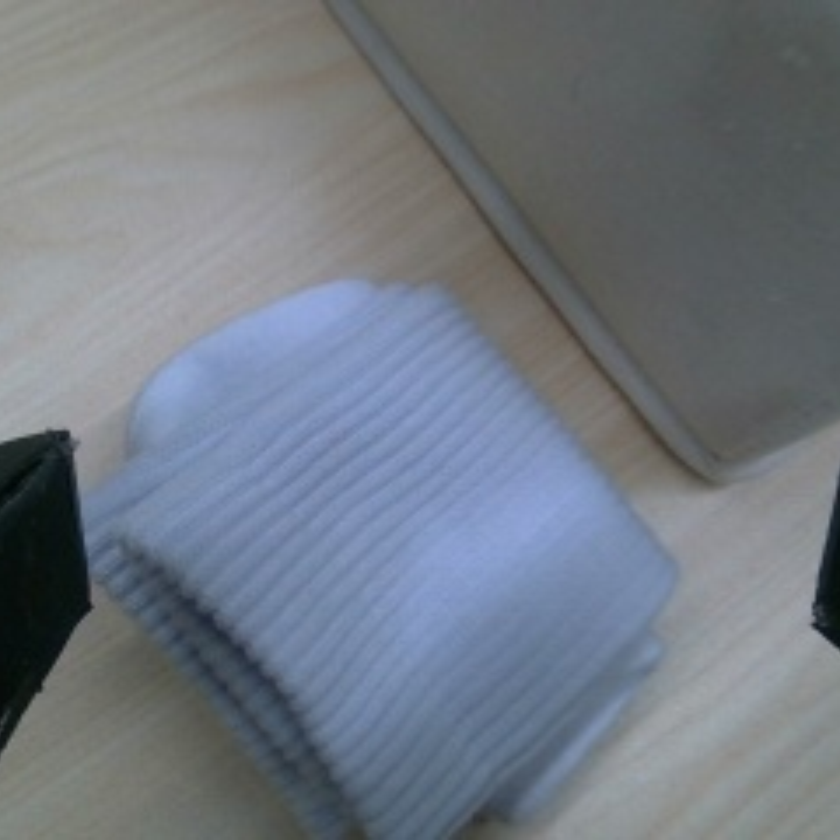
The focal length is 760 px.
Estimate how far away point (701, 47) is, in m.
0.105
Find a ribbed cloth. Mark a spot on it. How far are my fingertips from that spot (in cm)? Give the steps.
Where the fingertips would meet: pixel (446, 470), depth: about 11.4 cm
Ribbed cloth: pixel (372, 551), depth: about 13.1 cm
Forward = object depth - fingertip depth = 13.1 - 11.4 = 1.7 cm
Right of the fingertips: about -1.1 cm
Down from the fingertips: about 1.5 cm
Distance = sqrt(forward^2 + right^2 + down^2) = sqrt(1.7^2 + (-1.1)^2 + 1.5^2) = 2.5 cm
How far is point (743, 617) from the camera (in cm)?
16.2
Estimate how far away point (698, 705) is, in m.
0.155
